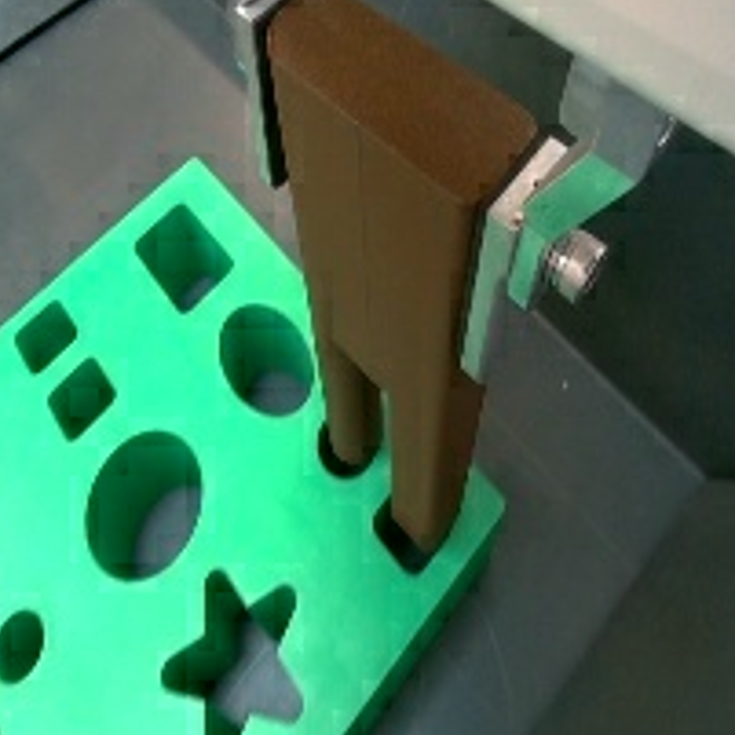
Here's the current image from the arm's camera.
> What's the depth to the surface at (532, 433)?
Looks like 31.1 centimetres.
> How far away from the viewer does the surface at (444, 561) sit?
Depth: 23.6 centimetres.
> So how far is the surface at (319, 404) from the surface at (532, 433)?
I get 12.0 centimetres.
